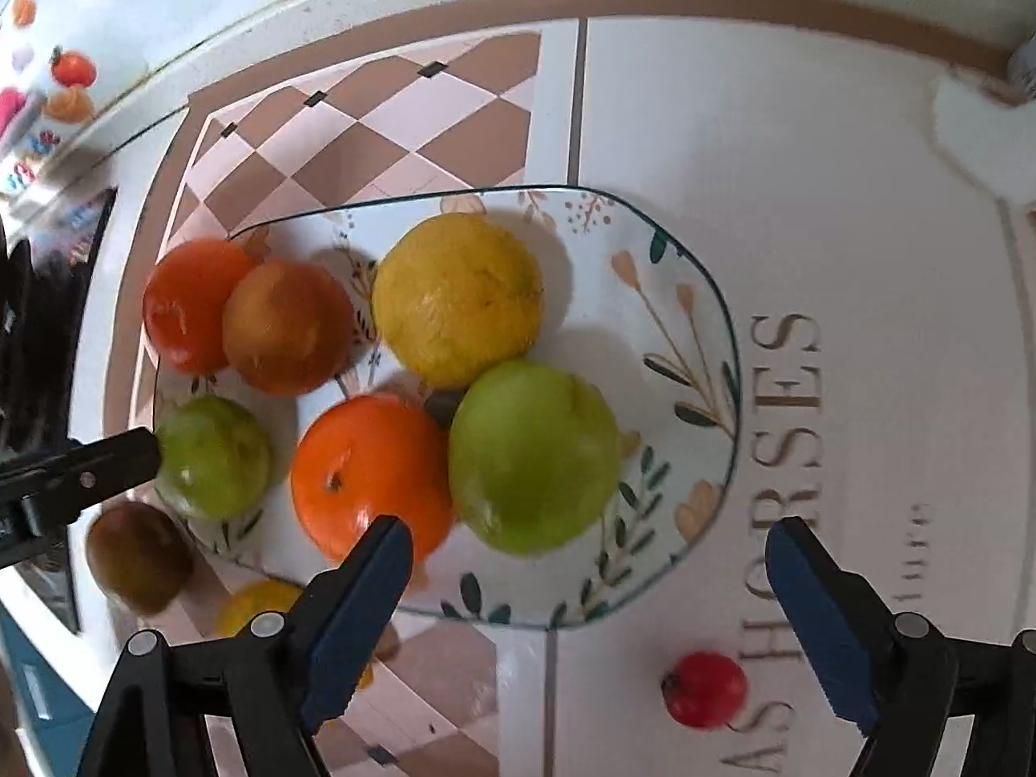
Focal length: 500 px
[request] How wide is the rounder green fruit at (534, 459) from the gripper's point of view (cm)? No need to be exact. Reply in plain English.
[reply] The rounder green fruit at (534, 459): about 5cm.
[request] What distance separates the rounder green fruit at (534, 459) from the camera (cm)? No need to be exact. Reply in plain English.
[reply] 13cm from the camera.
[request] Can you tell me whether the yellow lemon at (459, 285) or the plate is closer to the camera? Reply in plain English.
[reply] The yellow lemon is nearer.
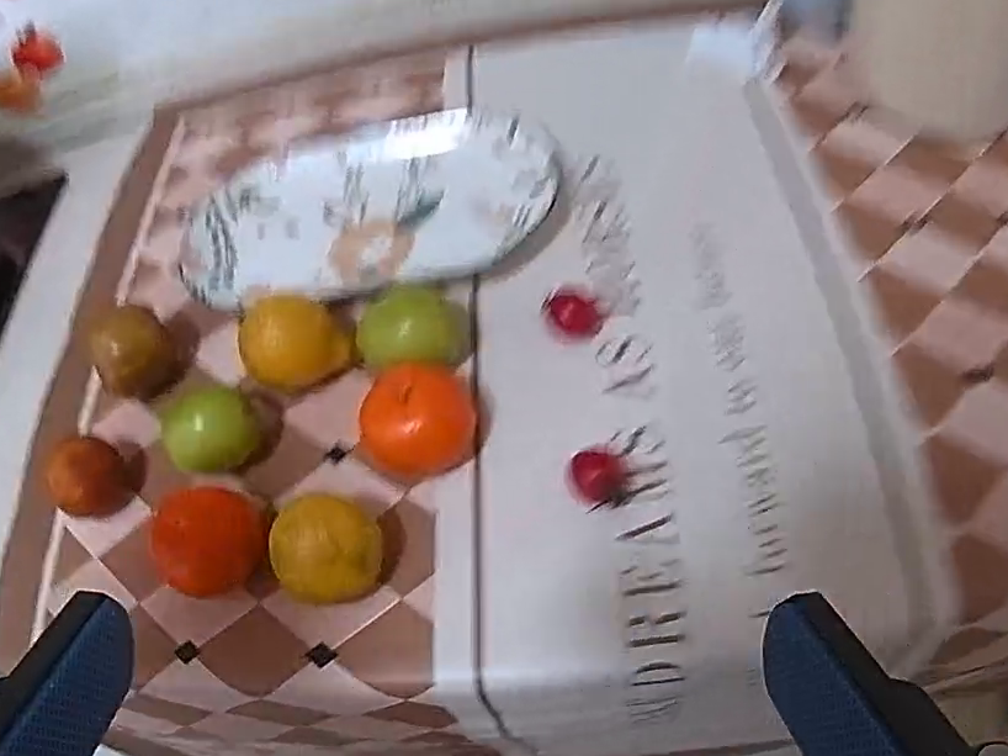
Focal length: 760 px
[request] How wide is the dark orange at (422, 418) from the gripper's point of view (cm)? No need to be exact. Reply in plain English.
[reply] The dark orange at (422, 418): about 6cm.
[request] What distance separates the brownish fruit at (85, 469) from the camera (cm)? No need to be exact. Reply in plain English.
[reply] 44cm from the camera.
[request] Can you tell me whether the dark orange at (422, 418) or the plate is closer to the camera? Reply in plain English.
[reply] The dark orange is nearer.
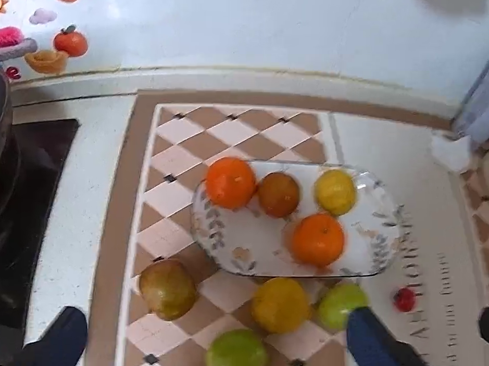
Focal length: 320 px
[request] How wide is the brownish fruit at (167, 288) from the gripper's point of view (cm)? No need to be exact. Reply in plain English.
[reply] The brownish fruit at (167, 288): about 5cm.
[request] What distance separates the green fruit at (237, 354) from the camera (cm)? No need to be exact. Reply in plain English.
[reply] 29cm from the camera.
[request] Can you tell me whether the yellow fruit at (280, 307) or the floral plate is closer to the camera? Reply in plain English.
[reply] The yellow fruit is nearer.
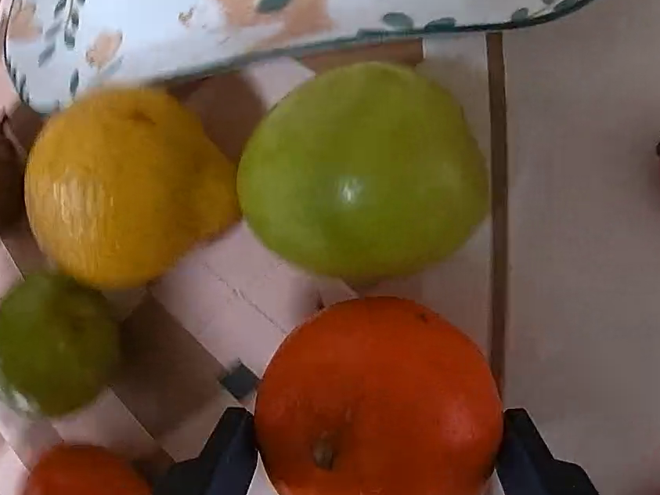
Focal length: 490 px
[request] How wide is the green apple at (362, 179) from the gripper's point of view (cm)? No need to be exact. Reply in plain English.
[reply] The green apple at (362, 179): about 5cm.
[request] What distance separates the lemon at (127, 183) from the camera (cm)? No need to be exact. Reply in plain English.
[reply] 11cm from the camera.
